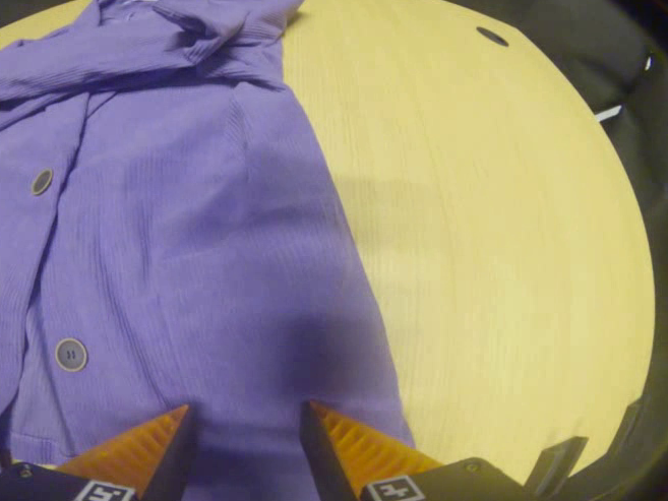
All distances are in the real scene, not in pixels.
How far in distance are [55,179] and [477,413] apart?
11.42 inches

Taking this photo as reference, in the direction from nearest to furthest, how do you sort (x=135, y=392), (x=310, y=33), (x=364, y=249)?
(x=135, y=392)
(x=364, y=249)
(x=310, y=33)

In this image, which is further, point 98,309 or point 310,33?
point 310,33

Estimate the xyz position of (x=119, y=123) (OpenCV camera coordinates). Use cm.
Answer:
(-13.7, -10.2, 16.9)

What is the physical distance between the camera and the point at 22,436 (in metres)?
0.08

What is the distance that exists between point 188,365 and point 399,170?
0.553ft

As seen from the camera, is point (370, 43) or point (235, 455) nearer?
point (235, 455)

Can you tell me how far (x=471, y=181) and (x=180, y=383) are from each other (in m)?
0.21

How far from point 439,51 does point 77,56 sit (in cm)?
34.5

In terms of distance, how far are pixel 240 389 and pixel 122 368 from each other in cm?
5.5

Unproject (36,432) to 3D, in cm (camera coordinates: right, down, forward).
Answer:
(-14.0, 10.7, 8.6)

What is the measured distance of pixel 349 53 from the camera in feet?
0.81

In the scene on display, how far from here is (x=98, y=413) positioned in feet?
0.34

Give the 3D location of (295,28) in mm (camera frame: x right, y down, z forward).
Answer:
(-19, -253, 257)

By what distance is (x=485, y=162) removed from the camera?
0.700 ft

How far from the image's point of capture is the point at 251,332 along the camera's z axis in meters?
0.13

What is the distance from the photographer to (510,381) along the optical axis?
158mm

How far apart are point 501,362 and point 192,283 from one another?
0.571ft

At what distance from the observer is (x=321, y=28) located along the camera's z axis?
0.861ft

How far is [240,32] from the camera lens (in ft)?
0.64

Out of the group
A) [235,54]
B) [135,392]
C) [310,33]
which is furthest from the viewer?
[310,33]

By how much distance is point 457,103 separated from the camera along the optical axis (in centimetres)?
23.8

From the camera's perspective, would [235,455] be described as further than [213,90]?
No
